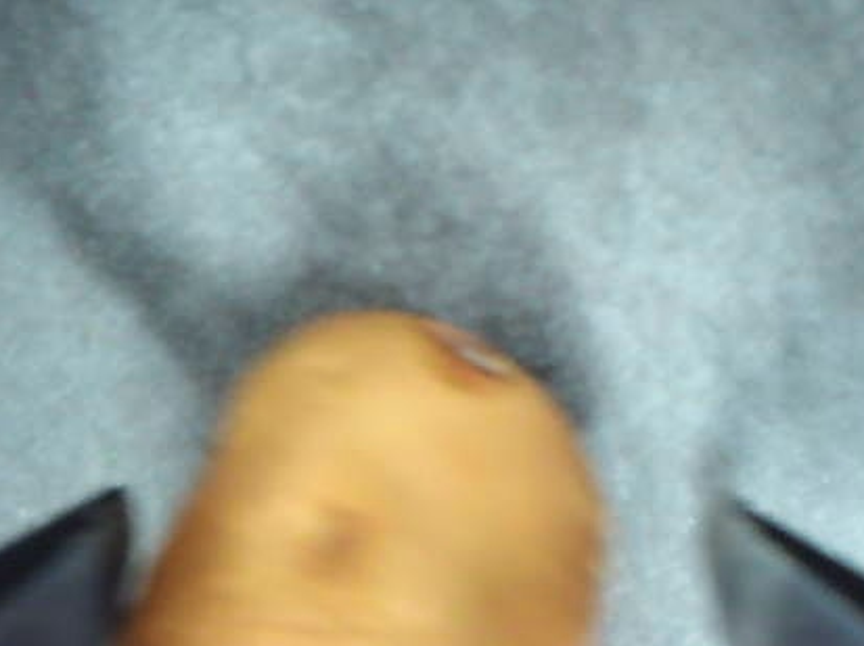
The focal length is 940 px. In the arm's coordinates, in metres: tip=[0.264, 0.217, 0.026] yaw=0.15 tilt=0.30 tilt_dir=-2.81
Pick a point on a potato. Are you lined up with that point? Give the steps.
Potato: at (365, 561)
Going straight down, the gripper lands at: (434, 511)
Offset right in the picture ≈ 0.000 m
Offset up in the picture ≈ 0.012 m (measured in the arm's xy plane; from this camera angle, the point appears below the landing spot)
Picture right, in the arm's axes = (cos(yaw), sin(yaw)) = (cos(0.15), sin(0.15)) = (0.989, 0.149)
Picture up, in the arm's axes = (-sin(yaw), cos(yaw)) = (-0.149, 0.989)
Move = offset right * picture right + offset up * picture up = 0.000 * (0.989, 0.149) + 0.012 * (-0.149, 0.989) = (-0.002, 0.012) m
New position = tip + move = (0.264, 0.217) + (-0.002, 0.012) = (0.262, 0.229) m
Length of the move = sqrt((-0.002)^2 + 0.012^2) = 0.012 m
Lined up (within 0.02 m)? 0.012 < 0.02, so yes
